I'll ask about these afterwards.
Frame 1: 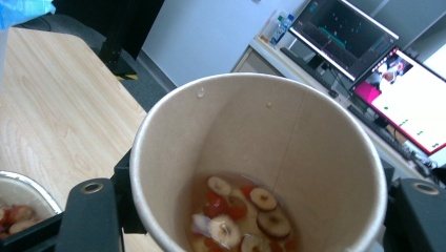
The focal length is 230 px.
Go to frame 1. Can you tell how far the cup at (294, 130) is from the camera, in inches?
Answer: 4.2 in
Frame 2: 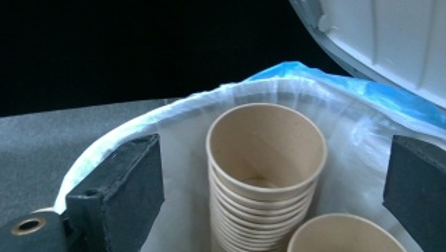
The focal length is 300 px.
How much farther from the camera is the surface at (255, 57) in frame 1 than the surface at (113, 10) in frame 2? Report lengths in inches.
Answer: 27.1 in
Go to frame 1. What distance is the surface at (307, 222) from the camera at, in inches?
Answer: 4.1 in
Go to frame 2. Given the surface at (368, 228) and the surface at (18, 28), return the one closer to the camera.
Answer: the surface at (368, 228)
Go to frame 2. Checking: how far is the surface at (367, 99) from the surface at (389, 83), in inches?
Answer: 0.7 in
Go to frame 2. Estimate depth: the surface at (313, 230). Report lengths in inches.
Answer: 8.0 in
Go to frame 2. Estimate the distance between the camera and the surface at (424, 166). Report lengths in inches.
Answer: 3.0 in
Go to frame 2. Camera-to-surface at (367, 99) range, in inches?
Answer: 7.6 in
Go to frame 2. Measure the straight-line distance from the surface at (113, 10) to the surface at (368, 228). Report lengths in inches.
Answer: 29.1 in
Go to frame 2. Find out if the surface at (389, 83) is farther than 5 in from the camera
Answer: yes
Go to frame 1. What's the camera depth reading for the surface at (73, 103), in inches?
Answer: 17.1 in
